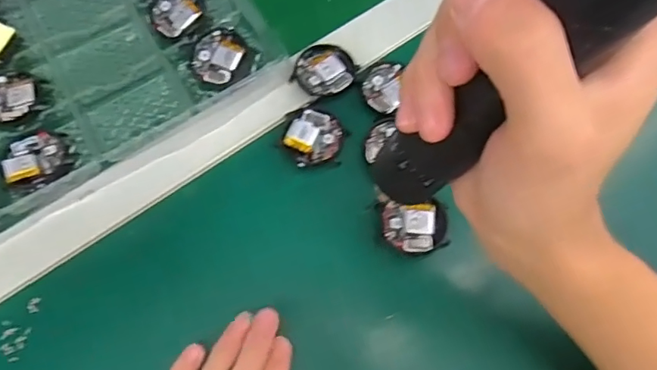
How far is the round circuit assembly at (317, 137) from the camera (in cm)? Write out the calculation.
Edges: (282, 136), (345, 136)
Real span ≈ 4.4 cm
Span in the image = 345 - 282 = 63 px
Focal length ≈ 510 px
Distance = focal length × real span / span in the image = 510 × 4.4 / 63 = 35.6 cm
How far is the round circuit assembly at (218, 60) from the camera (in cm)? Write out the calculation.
Edges: (232, 28), (202, 82)
Real span ≈ 4.5 cm
Span in the image = √((232 - 202)² + (82 - 28)²) = 62 px
Distance = focal length × real span / span in the image = 510 × 4.5 / 62 = 37.0 cm
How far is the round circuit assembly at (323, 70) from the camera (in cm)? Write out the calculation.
Edges: (293, 70), (357, 70)
Real span ≈ 4.7 cm
Span in the image = 357 - 293 = 64 px
Distance = focal length × real span / span in the image = 510 × 4.7 / 64 = 37.5 cm
